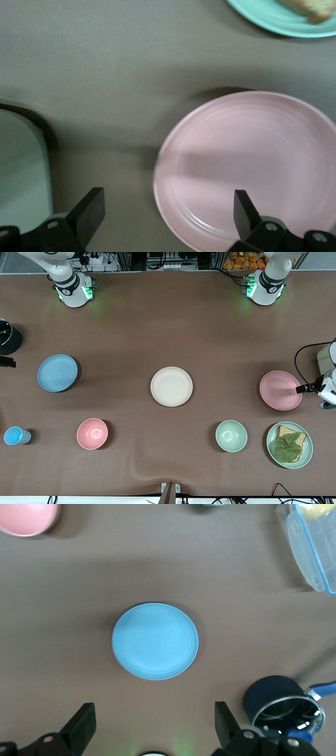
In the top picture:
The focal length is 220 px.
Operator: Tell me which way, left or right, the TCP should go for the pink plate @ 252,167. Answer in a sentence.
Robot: To grasp the pink plate @ 252,167, the jaws have to slide right.
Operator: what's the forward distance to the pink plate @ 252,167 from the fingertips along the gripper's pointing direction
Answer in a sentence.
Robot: Moving straight along its axis, the tool tip reaches the level of the pink plate @ 252,167 after 0.080 meters.
